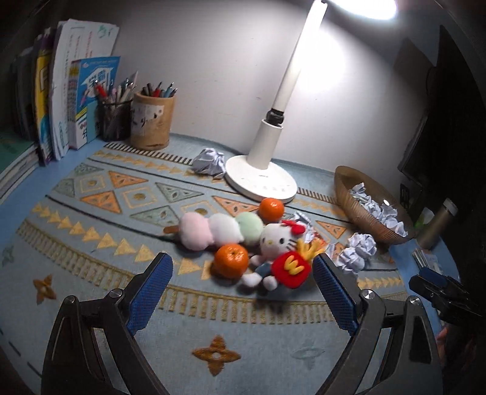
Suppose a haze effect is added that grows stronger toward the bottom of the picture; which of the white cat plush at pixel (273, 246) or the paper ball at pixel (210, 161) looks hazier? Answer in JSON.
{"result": "the white cat plush"}
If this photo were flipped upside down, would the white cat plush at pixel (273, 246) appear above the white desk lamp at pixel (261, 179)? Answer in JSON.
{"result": "yes"}
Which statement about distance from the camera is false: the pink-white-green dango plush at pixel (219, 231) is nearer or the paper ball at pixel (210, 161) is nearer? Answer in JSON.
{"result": "the paper ball is nearer"}
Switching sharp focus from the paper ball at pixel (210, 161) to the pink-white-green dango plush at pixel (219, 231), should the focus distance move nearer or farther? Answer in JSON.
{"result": "nearer"}
